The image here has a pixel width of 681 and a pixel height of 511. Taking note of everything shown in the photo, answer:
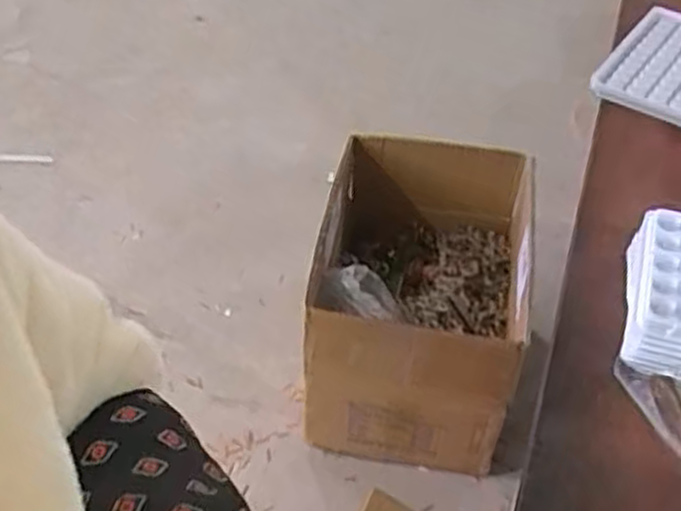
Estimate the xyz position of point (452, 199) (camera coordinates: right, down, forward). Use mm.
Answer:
(186, -93, 1326)

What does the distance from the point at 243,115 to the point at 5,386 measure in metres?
1.54

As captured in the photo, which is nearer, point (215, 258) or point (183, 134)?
point (215, 258)

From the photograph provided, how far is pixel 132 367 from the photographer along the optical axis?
37.7 centimetres

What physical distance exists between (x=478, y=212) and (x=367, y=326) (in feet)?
1.38

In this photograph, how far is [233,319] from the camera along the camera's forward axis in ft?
4.48

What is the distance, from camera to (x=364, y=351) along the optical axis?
99.8 centimetres

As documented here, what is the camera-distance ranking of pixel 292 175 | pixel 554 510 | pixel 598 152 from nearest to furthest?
1. pixel 554 510
2. pixel 598 152
3. pixel 292 175

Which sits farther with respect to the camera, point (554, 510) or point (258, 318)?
point (258, 318)

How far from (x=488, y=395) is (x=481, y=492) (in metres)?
0.23

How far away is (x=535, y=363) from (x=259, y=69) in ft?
3.26

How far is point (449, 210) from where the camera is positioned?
1.34 m

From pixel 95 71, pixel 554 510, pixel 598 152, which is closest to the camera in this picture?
pixel 554 510

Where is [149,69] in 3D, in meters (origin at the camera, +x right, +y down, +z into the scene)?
(-0.464, -0.451, 1.898)

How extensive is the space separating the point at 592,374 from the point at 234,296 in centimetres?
102.9

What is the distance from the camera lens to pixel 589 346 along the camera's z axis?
448 mm

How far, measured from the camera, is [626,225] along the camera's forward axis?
0.52 meters

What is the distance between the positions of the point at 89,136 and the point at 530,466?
152.3 centimetres

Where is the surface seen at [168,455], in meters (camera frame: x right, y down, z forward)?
(-0.073, 0.084, 0.330)

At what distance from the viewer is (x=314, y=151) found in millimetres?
1690

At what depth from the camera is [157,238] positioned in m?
1.52

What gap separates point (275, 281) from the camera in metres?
1.44

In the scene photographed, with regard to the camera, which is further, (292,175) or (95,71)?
(95,71)
